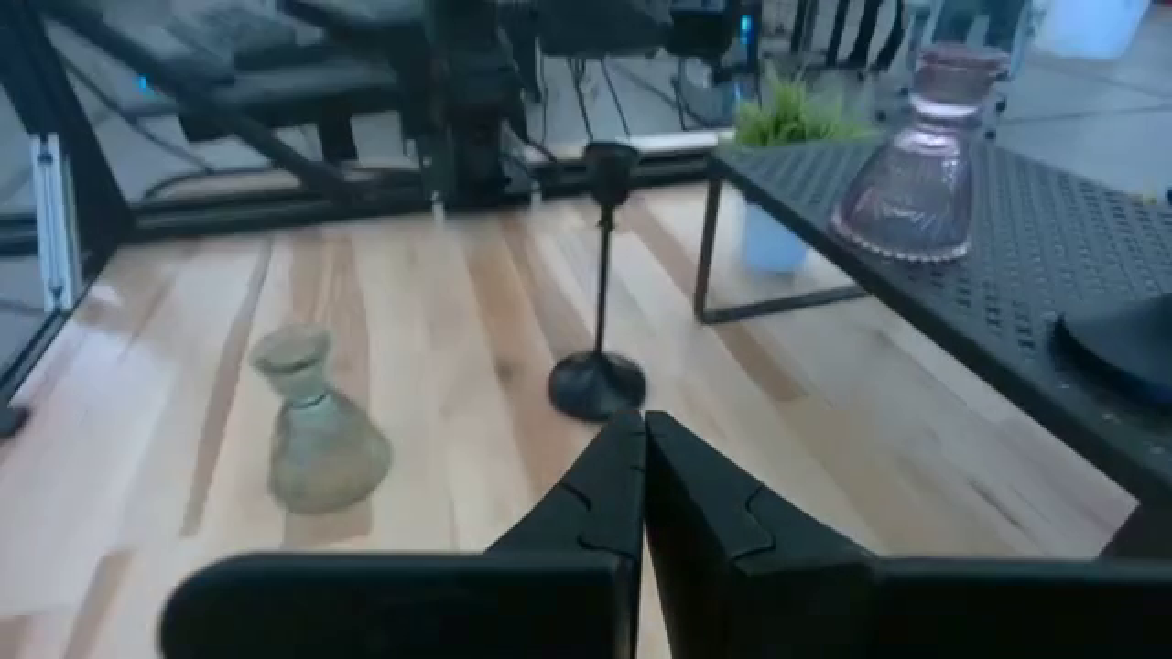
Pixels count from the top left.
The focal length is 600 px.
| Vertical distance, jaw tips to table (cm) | 19 |
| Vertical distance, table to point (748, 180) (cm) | 13 |
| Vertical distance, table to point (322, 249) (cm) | 0 |
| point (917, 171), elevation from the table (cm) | 17 |
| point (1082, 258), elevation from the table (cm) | 14 |
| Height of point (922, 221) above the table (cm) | 16 |
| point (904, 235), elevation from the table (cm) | 15 |
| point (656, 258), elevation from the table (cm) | 0 |
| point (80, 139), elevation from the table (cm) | 10 |
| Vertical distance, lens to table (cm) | 27 |
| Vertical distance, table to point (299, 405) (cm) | 6 |
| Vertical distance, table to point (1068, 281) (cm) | 14 |
